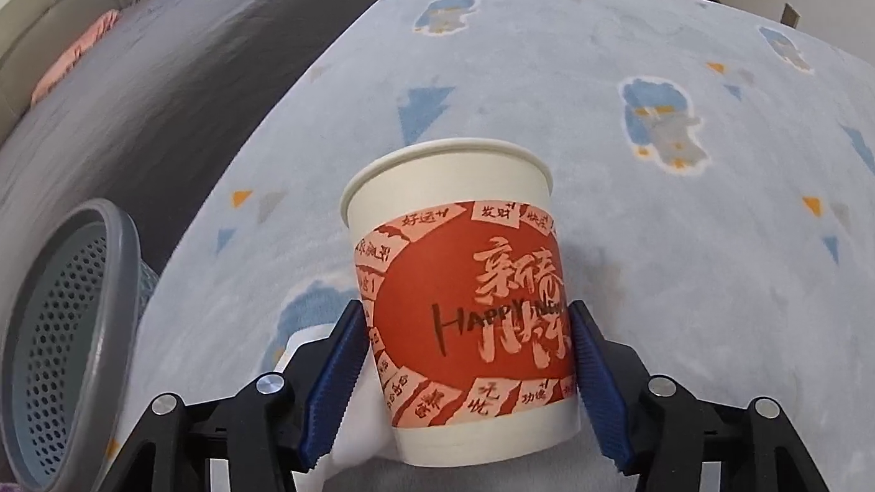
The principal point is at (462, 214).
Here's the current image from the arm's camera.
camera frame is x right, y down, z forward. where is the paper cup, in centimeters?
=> [-0.4, 0.0, 9.3]
